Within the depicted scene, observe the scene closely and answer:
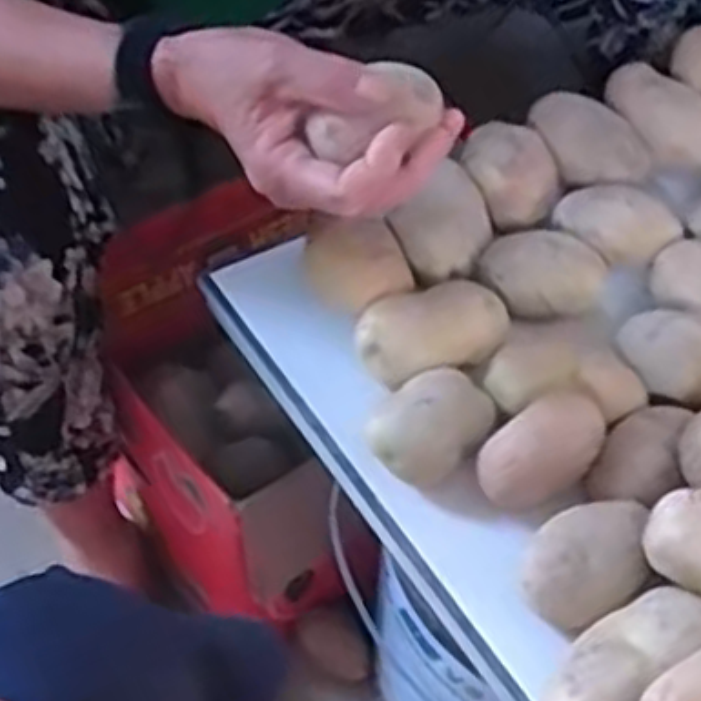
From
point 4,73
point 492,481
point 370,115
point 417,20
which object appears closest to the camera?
point 370,115

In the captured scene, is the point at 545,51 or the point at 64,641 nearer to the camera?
the point at 64,641

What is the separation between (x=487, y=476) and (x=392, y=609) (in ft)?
0.670

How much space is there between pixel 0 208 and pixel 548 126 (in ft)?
1.070

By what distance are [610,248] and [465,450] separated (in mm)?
165

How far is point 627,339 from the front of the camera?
0.619 m

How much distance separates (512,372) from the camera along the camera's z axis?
58.8 centimetres

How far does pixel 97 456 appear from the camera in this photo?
78.5cm

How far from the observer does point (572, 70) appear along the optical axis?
1.023 m

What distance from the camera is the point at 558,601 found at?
0.510m

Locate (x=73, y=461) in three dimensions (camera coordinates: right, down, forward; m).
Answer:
(-0.186, 0.075, 0.767)

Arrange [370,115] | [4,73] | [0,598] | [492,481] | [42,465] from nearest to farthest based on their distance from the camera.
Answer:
[0,598] → [370,115] → [492,481] → [4,73] → [42,465]

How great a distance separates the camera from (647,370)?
60.3cm

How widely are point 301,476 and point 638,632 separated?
0.322m

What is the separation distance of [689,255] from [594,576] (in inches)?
8.93

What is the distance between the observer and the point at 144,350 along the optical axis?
94.8 cm

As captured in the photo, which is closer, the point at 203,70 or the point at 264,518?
the point at 203,70

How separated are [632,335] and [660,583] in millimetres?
159

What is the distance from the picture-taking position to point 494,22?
1005 mm

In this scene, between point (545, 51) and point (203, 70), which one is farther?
point (545, 51)

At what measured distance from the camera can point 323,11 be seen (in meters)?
0.967

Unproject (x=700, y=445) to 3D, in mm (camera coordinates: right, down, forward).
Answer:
(166, 45, 534)

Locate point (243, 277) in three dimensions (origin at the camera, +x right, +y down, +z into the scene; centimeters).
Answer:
(-6.2, -4.2, 66.7)
